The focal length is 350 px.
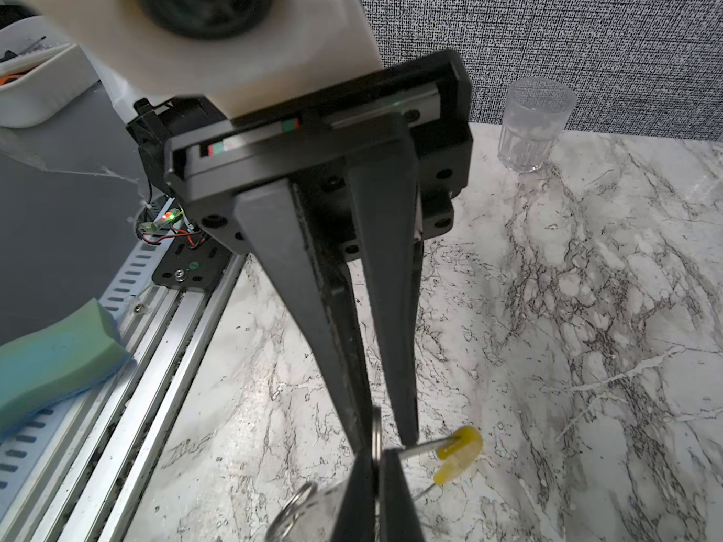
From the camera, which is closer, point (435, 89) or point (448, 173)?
point (435, 89)

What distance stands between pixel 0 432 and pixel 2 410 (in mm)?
23

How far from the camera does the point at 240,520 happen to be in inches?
10.66

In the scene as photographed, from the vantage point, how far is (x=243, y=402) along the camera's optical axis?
0.322 meters

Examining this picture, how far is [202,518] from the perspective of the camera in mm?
274

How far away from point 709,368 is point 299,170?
42.3 centimetres

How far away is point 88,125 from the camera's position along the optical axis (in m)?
0.585

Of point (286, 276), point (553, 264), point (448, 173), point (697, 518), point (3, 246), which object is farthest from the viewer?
point (3, 246)

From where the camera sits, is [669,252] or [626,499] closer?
[626,499]

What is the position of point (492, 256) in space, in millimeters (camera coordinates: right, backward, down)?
(154, -404, -16)

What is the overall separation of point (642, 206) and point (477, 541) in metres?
0.428

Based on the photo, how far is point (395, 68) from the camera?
110 millimetres

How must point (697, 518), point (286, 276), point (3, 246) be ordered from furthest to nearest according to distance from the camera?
point (3, 246) → point (697, 518) → point (286, 276)

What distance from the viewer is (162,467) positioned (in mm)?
295

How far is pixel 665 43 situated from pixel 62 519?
2.840ft

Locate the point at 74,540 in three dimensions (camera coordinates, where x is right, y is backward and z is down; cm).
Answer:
(-20.9, -26.9, 18.5)

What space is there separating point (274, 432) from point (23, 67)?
27.53 inches

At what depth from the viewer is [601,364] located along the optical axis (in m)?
0.323

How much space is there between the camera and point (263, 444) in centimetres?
30.1

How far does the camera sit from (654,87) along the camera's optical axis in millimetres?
537

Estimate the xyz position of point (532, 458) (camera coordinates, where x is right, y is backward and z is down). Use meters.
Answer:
(0.141, -0.282, 0.144)

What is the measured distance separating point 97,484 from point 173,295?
16.8cm
